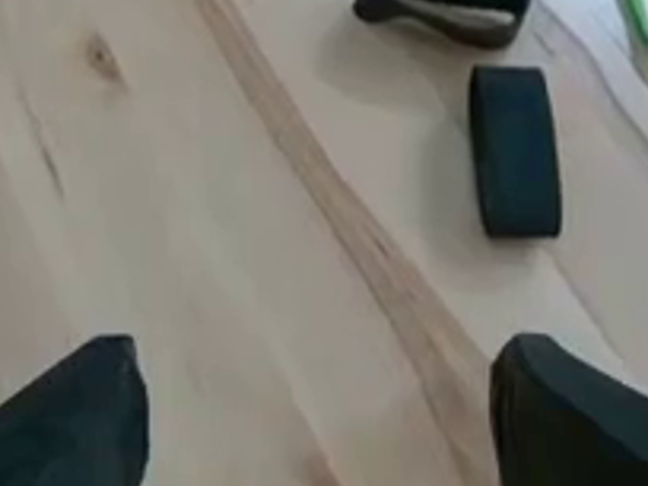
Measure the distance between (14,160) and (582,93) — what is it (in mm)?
179

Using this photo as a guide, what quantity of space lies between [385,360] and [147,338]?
63mm

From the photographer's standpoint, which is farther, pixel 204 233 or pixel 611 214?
pixel 611 214

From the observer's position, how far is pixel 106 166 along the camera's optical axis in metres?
0.291

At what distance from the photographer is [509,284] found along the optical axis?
0.299m

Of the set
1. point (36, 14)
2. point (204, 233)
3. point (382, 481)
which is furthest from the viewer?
point (36, 14)

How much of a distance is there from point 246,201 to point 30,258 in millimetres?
62

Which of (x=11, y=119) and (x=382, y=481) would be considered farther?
(x=11, y=119)

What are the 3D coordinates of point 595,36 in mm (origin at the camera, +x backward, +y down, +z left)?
(-350, -69, -89)

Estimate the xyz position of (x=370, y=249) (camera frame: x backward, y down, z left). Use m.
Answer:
(-0.295, 0.002, -0.012)

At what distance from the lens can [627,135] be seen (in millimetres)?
333

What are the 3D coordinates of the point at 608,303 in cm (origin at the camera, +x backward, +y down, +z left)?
(-30.2, 1.7, -8.0)

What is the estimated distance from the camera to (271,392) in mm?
269

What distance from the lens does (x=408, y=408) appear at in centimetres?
27.4

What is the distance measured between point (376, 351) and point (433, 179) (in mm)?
59

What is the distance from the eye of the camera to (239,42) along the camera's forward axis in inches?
12.64

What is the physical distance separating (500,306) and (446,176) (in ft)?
0.142

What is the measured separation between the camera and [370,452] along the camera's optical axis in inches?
10.50

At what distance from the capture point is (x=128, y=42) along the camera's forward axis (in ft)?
1.026

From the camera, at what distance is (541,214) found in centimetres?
29.5

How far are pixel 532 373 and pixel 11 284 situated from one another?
19.9 centimetres

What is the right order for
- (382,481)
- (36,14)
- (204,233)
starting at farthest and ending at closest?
(36,14), (204,233), (382,481)
